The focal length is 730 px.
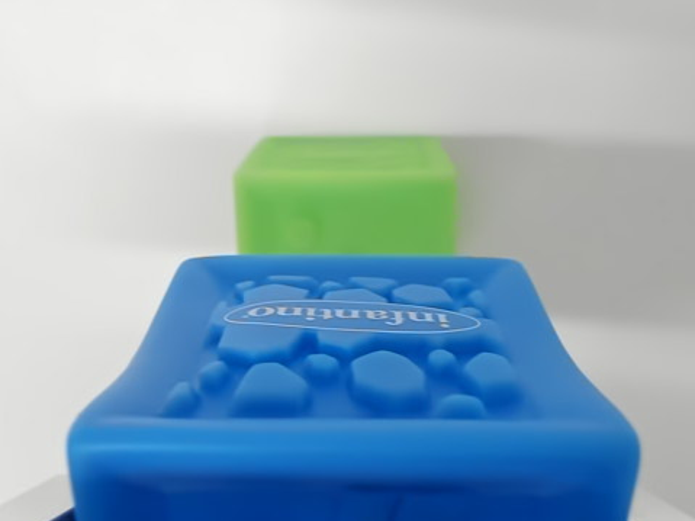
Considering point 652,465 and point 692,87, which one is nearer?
point 692,87

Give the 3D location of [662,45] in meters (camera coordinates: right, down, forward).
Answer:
(0.092, -0.063, 0.212)

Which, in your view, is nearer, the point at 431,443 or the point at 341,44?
the point at 431,443

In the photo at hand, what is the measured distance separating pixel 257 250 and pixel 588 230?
109mm

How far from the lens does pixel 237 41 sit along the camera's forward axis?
0.703 feet

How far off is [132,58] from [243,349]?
15.6 cm

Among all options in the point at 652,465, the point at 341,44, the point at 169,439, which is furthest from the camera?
the point at 652,465

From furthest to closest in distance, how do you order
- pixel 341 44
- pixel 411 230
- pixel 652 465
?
pixel 652 465
pixel 341 44
pixel 411 230

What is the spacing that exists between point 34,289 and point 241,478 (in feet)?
0.625

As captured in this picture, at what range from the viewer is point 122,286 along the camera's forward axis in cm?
23.9

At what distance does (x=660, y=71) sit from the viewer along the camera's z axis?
214 millimetres

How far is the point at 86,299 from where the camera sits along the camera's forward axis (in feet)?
0.791

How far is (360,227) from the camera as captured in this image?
179 millimetres

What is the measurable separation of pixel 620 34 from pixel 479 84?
0.042 meters

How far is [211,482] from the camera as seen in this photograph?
73 millimetres

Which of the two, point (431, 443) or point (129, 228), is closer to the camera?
point (431, 443)

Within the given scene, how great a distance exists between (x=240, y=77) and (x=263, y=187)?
5.8cm

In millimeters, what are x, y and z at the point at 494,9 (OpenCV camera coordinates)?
(42, -72, 210)

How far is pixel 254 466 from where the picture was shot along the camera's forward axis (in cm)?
7.3

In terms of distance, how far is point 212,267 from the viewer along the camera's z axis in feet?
0.364

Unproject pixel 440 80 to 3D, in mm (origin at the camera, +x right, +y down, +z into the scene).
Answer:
(28, -53, 217)

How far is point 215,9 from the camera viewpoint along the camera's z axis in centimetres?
21.2

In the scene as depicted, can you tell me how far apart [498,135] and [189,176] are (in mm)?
95
